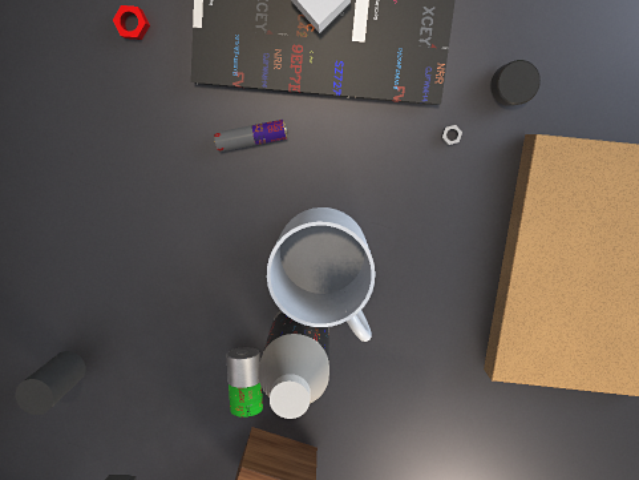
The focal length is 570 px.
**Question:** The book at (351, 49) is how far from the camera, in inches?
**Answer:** Approximately 20.2 in.

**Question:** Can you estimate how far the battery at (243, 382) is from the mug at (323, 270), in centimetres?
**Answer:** Approximately 13.4 cm.

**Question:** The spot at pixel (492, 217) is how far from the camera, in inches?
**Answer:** Approximately 21.8 in.

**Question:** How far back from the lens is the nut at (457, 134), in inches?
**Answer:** Approximately 21.0 in.

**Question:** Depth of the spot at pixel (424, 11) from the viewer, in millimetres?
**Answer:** Approximately 507 mm.

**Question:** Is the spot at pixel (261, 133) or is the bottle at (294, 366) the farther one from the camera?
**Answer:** The spot at pixel (261, 133).

